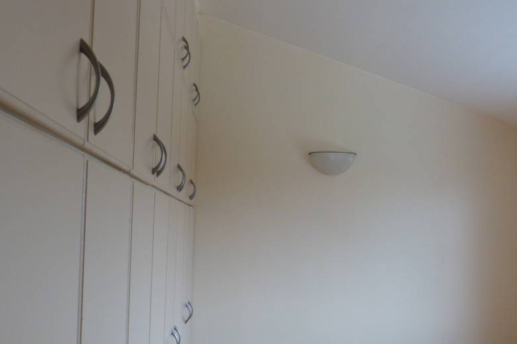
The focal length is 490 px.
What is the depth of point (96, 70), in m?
0.73
